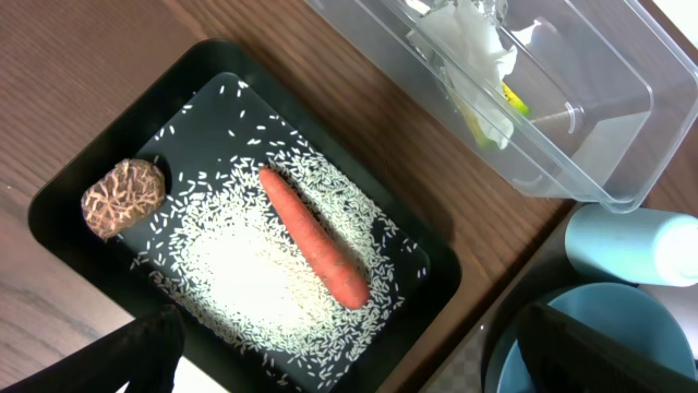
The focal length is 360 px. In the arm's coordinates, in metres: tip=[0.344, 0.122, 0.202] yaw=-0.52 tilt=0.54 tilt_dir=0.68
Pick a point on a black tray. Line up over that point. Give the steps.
Black tray: at (98, 260)
Going straight down, the gripper lands at: (298, 248)
Offset right in the image ≈ -0.147 m
Offset up in the image ≈ -0.008 m
Image right, in the arm's axes = (cos(yaw), sin(yaw)) = (cos(-0.52), sin(-0.52)) = (0.868, -0.497)
Image up, in the arm's axes = (-sin(yaw), cos(yaw)) = (0.497, 0.868)
Move = offset right × image right + offset up × image up = -0.147 × (0.868, -0.497) + (-0.008) × (0.497, 0.868) = (-0.132, 0.066) m
Goal = tip + move = (0.344, 0.122) + (-0.132, 0.066) = (0.212, 0.188) m
Length of the move = √((-0.132)² + 0.066²) = 0.148 m
Lined up already (within 0.02 m)? 0.148 ≥ 0.02, so no
